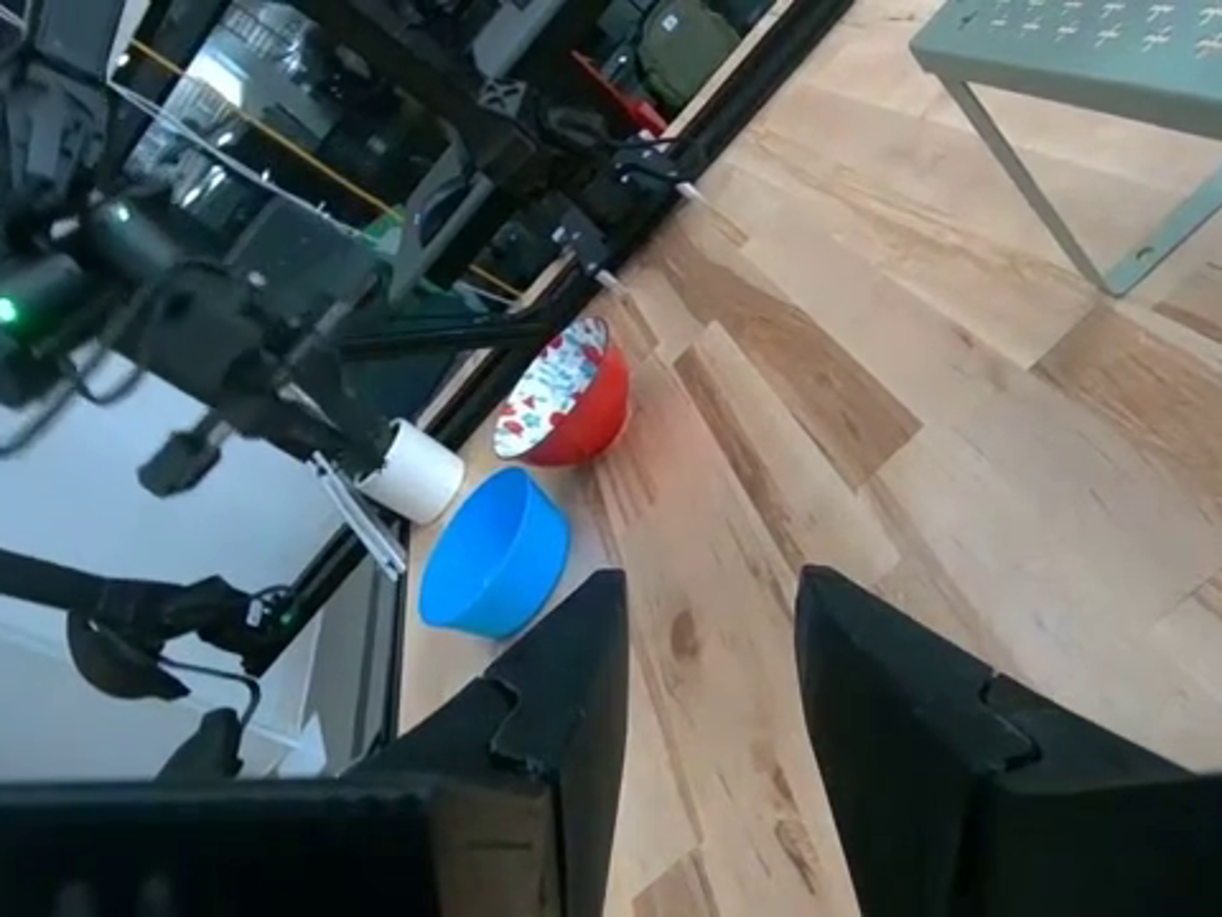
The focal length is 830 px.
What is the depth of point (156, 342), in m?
0.447
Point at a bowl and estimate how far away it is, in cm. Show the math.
Position in the image: (561, 419)
Edge pixels: (513, 460), (620, 353)
Size in pixels = √((620 - 513)² + (460 - 353)²) = 151 px
Actual size ≈ 10.3 cm
Depth = focal length · actual size / size in pixels = 830 · 10.3 / 151 = 56.6 cm
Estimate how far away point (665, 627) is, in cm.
43.0
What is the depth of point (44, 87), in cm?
44.0
